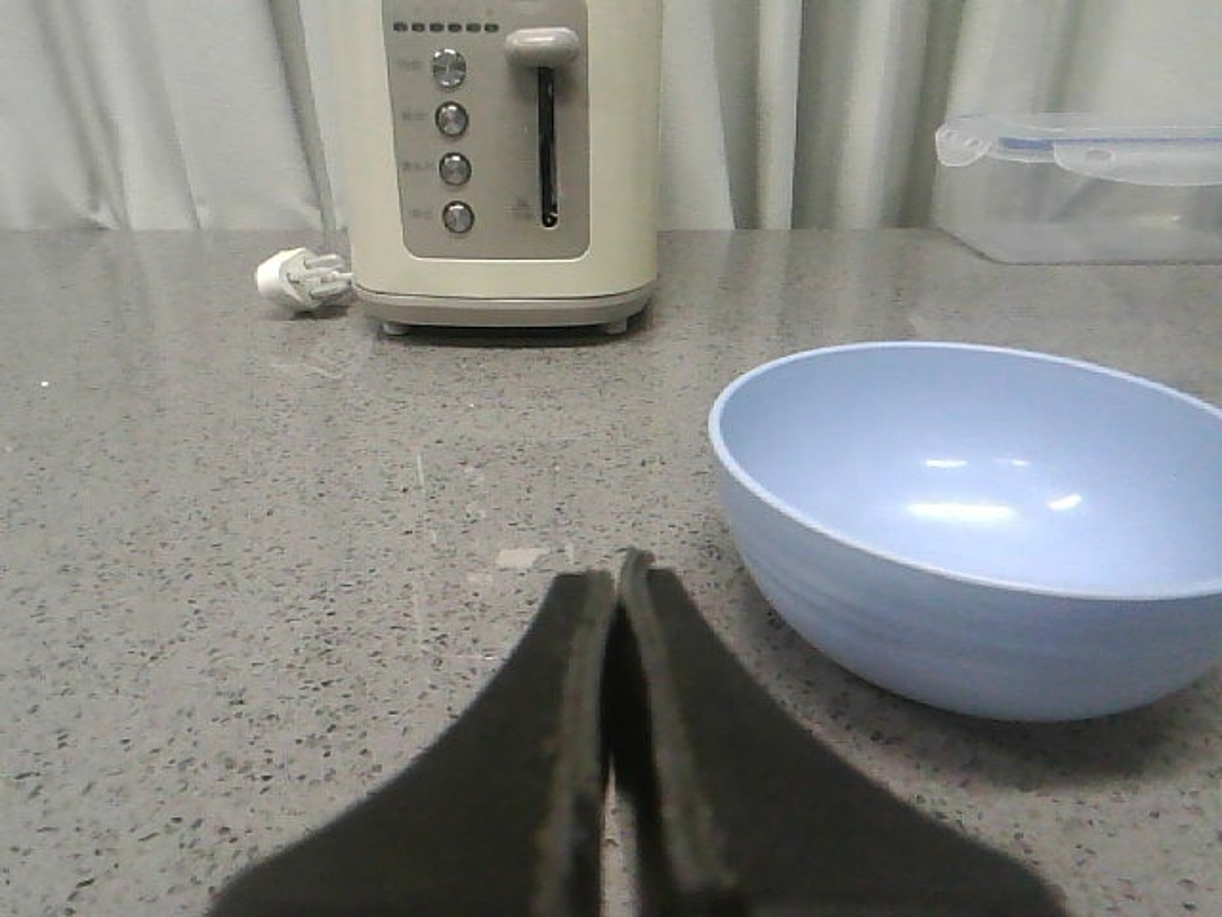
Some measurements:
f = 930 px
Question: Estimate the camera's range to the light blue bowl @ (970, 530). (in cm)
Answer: 27.9

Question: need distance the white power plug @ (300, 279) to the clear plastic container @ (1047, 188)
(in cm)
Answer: 43.2

